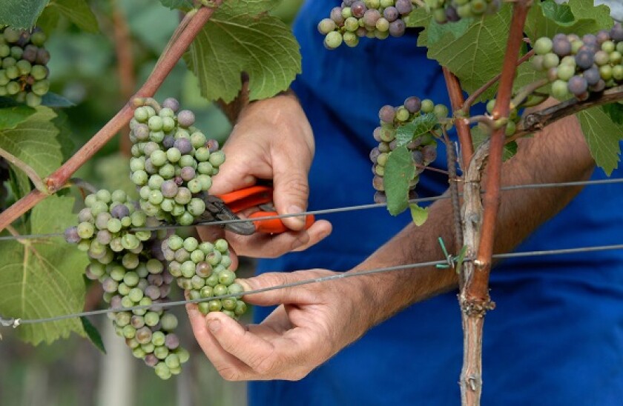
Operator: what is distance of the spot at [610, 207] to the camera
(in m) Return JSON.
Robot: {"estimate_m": 1.67}
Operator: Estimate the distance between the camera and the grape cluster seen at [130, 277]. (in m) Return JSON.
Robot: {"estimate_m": 1.32}
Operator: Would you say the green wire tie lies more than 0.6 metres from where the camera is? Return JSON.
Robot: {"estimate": true}
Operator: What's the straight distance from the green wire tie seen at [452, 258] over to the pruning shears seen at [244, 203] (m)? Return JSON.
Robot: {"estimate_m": 0.27}
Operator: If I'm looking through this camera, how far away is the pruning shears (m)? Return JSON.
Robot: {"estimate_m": 1.45}
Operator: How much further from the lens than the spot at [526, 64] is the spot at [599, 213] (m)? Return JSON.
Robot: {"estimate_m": 0.41}
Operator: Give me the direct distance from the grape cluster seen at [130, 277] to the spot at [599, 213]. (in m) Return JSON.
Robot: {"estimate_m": 0.61}
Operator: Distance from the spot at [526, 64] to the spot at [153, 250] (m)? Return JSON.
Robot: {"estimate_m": 0.38}
